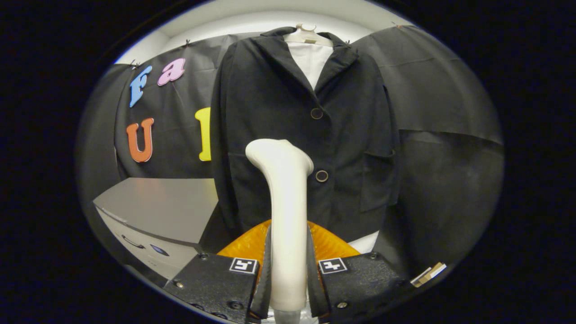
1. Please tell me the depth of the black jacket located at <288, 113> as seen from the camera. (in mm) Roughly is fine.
230
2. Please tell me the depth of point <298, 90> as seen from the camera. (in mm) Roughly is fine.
217
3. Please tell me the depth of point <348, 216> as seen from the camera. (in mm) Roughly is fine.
270
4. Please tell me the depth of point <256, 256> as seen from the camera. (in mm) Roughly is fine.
73
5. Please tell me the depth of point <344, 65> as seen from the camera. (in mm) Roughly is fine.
222
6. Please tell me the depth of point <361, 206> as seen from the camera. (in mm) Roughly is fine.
268
